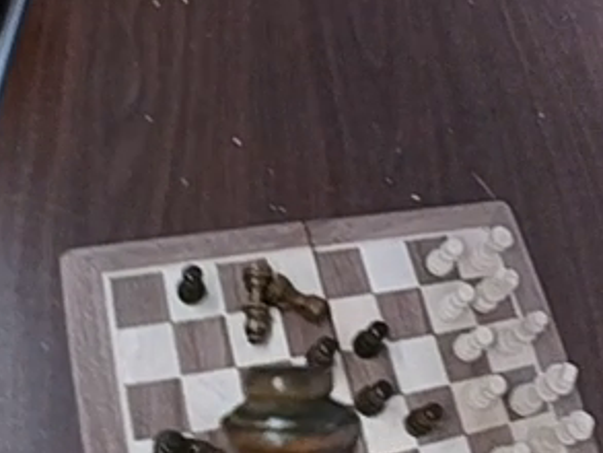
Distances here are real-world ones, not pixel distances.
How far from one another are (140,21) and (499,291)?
323 mm

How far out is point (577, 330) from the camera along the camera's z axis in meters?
0.45

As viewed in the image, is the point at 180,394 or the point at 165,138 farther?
the point at 165,138

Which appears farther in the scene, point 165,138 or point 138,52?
point 138,52

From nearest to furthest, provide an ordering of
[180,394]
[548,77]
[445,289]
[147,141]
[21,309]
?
[180,394]
[21,309]
[445,289]
[147,141]
[548,77]

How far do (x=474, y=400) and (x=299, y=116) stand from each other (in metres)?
0.23

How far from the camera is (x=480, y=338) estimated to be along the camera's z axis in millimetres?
372

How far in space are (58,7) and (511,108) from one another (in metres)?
0.36

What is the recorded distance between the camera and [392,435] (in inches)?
14.18

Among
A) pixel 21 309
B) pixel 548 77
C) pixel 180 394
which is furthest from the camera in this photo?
pixel 548 77

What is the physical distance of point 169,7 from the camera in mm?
516

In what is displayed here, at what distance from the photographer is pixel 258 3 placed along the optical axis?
53.5 cm

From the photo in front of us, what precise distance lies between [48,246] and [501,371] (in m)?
0.28

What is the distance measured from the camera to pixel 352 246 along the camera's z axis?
412mm

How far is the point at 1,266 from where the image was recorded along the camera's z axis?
0.39 meters

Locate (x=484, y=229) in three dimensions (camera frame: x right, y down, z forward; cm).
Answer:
(11.8, 0.2, 44.0)

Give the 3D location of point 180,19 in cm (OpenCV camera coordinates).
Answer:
(-9.2, -15.7, 51.1)

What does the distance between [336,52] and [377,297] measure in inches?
8.47

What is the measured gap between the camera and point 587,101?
564mm

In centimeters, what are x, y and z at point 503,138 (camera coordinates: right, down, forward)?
(15.4, -6.7, 51.8)

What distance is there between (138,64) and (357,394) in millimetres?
277

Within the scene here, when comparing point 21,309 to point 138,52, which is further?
point 138,52

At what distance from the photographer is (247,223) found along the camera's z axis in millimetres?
436
